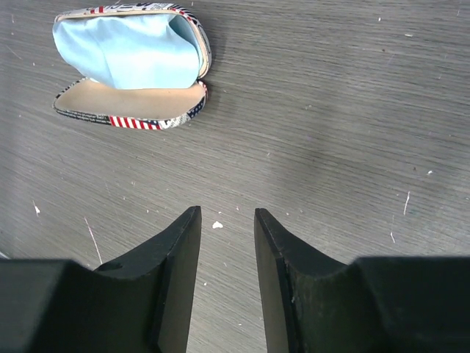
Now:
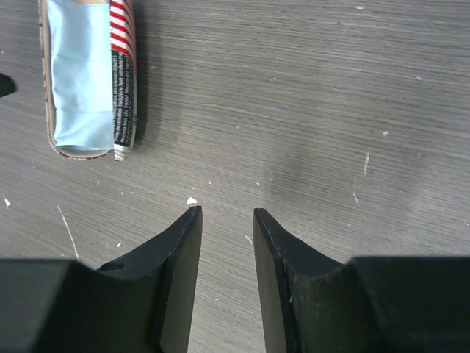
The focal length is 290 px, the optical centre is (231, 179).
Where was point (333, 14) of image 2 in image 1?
[377, 40]
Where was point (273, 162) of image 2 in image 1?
[304, 194]
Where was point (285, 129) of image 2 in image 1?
[319, 160]
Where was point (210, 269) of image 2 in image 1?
[234, 294]
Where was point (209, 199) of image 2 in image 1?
[236, 225]
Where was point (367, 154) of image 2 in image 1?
[408, 192]
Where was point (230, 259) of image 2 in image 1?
[256, 286]
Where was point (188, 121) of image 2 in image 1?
[216, 145]
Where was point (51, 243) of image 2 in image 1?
[78, 252]
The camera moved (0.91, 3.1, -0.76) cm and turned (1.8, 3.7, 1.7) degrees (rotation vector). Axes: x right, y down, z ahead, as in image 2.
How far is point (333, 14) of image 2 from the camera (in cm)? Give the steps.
Same point in image 1: (377, 40)
Lens distortion: small
Without the rotation = (377, 40) rotated by (-1.8, -3.7, -1.7) degrees = (349, 51)
Parallax in y = 51 − 14 = 37 px
Pixels from centre = 51 − 179 = -128 px
Depth = (focal length × move down − pixels from centre × move ahead) ÷ parallax = (290 × 3.1 − (-128) × (-0.76)) ÷ 37 = (899 − 97.28) ÷ 37 = 801.72 ÷ 37 = 21.7 cm
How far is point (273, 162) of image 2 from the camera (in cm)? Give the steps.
Same point in image 1: (304, 194)
Lens distortion: small
Without the rotation = (304, 194) rotated by (-1.8, -3.7, -1.7) degrees = (285, 201)
Parallax in y = 201 − 162 = 39 px
Pixels from centre = 201 − 179 = 22 px
Depth = (focal length × move down − pixels from centre × move ahead) ÷ parallax = (290 × 3.1 − 22 × (-0.76)) ÷ 39 = (899 − (-16.72)) ÷ 39 = 915.72 ÷ 39 = 23.5 cm
